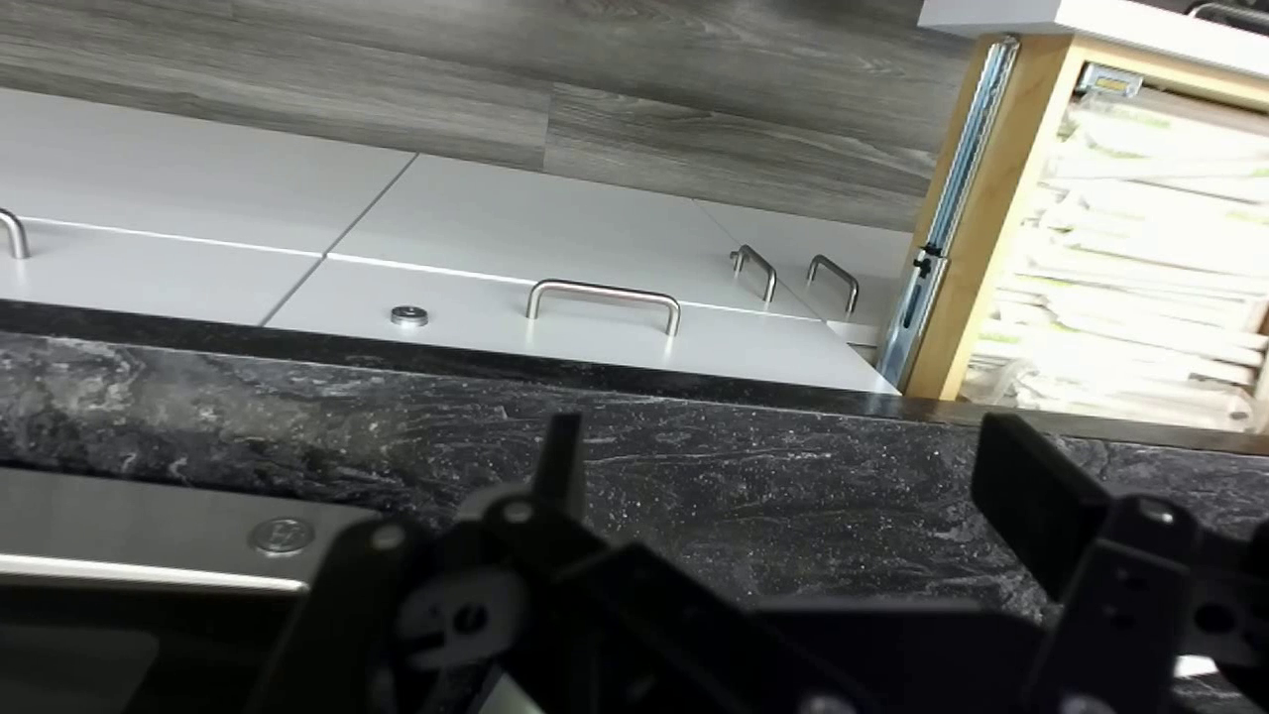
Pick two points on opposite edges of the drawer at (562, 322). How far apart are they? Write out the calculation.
Real size ~ 41.2 cm
Edges: (295, 293), (858, 355)
Size in pixels = sqrt((858 - 295)**2 + (355 - 293)**2) = 566 px
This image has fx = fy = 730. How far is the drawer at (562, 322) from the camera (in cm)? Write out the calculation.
Depth = focal length * real size / size in pixels = 730 * 41.2 / 566 = 53.1 cm
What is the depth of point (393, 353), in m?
0.390
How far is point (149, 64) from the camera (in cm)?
108.0
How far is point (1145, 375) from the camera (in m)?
0.598
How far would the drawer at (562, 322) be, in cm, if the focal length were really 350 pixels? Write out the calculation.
Depth = focal length * real size / size in pixels = 350 * 41.2 / 566 = 25.5 cm
